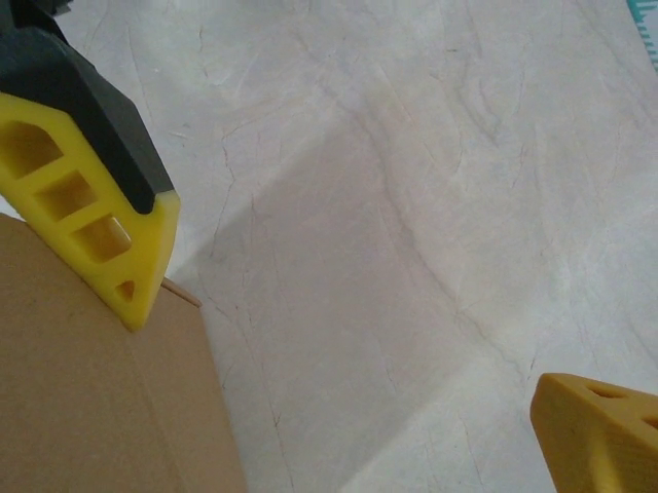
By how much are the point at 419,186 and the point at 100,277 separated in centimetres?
27.2

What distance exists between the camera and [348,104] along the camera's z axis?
0.34 metres

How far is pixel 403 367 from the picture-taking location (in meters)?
0.28

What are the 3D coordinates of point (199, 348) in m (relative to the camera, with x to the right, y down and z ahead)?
(-0.066, 0.054, 0.214)

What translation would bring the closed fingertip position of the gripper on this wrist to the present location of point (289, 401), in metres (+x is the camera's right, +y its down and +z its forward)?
(-0.023, 0.061, 0.159)

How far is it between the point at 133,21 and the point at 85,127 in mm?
298

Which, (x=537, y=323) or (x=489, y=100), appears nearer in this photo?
(x=537, y=323)

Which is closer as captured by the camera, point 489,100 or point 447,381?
point 447,381

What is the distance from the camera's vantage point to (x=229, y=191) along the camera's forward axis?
28.7 cm

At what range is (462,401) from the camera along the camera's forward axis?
277 mm

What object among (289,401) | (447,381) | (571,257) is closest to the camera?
(289,401)

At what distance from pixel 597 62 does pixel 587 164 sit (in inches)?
5.60

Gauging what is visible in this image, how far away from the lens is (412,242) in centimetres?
30.8

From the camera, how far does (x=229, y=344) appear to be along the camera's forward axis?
25.4cm

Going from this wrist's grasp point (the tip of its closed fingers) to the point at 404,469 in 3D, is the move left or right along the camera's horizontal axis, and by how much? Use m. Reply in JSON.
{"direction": "right", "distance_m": 0.049}

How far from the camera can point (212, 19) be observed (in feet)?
1.09

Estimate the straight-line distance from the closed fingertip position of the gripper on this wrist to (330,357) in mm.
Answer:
177

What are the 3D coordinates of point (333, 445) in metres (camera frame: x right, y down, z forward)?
(0.006, 0.122, 0.249)

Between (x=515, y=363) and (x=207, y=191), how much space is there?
25.6cm

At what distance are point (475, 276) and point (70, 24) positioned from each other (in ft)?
1.19

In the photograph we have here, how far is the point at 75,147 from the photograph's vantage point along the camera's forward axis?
0.08 meters

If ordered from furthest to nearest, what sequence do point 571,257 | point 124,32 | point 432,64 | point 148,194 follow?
point 432,64, point 571,257, point 124,32, point 148,194

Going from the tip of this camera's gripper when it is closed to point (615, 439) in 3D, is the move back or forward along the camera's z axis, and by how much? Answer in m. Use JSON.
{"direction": "back", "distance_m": 0.025}

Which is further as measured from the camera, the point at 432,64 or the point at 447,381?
the point at 432,64

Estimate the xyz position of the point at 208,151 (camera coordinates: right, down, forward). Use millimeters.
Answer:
(-84, -70, 293)

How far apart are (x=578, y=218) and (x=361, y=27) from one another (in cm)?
26.0

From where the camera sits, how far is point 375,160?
0.32m
